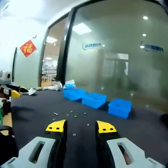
point (61, 64) farther than point (128, 89) by:
0.430 meters
distance between point (128, 89) and point (112, 41):
0.473 meters
point (112, 41) camera distance:
0.604 meters
point (111, 108) z distance from camera:
0.345 meters
point (36, 100) or point (134, 43) farther away:
Point (134, 43)
